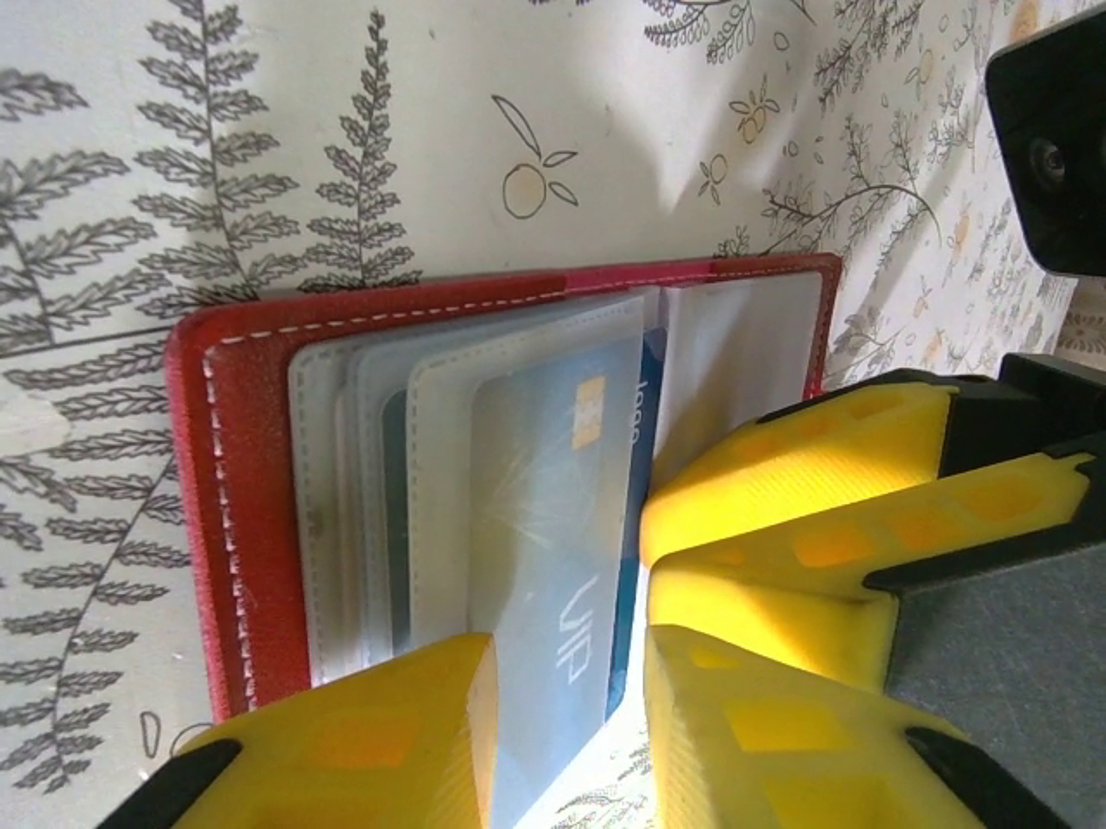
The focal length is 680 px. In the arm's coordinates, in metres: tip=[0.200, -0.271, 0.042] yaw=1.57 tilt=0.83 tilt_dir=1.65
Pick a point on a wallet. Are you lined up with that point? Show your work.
Wallet: at (286, 387)
Where the gripper would land if lowered vertically: (478, 602)
Error right in the image ~ -0.022 m
Error up in the image ~ 0.042 m
Image right, in the arm's axes = (cos(yaw), sin(yaw)) = (cos(1.57), sin(1.57)) = (0.001, 1.000)
Image up, in the arm's axes = (-sin(yaw), cos(yaw)) = (-1.000, 0.001)
Move = error right * image right + error up * image up = -0.022 * (0.001, 1.000) + 0.042 * (-1.000, 0.001) = (-0.042, -0.022) m
New position = tip + move = (0.200, -0.271) + (-0.042, -0.022) = (0.158, -0.293) m
Distance to move = sqrt((-0.042)**2 + (-0.022)**2) = 0.047 m
Lined up (within 0.02 m)? 0.047 >= 0.02, so no
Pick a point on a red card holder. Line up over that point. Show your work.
Red card holder: at (228, 354)
Where the gripper would land if lowered vertically: (478, 602)
Error right in the image ~ -0.028 m
Error up in the image ~ 0.047 m
Image right, in the arm's axes = (cos(yaw), sin(yaw)) = (cos(1.57), sin(1.57)) = (0.001, 1.000)
Image up, in the arm's axes = (-sin(yaw), cos(yaw)) = (-1.000, 0.001)
Move = error right * image right + error up * image up = -0.028 * (0.001, 1.000) + 0.047 * (-1.000, 0.001) = (-0.047, -0.028) m
New position = tip + move = (0.200, -0.271) + (-0.047, -0.028) = (0.153, -0.299) m
Distance to move = sqrt((-0.047)**2 + (-0.028)**2) = 0.055 m
Lined up already (within 0.02 m)? 0.055 >= 0.02, so no
